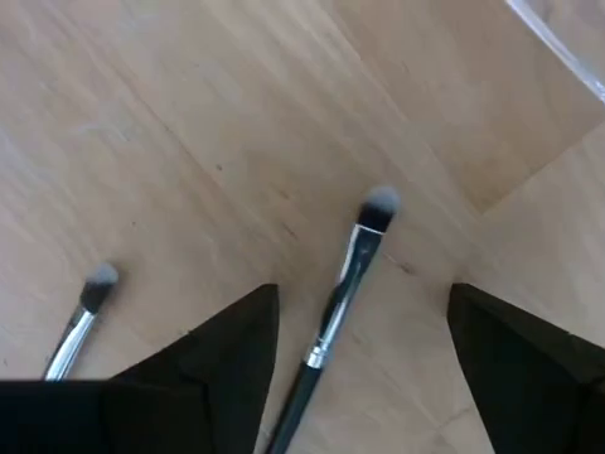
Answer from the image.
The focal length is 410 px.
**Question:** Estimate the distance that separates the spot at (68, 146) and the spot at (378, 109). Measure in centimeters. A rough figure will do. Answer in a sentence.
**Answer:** I get 8cm.

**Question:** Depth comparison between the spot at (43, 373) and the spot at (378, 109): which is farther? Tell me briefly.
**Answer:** Looks like the spot at (43, 373).

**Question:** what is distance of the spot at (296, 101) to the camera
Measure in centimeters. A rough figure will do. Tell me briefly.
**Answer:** 10cm, roughly.

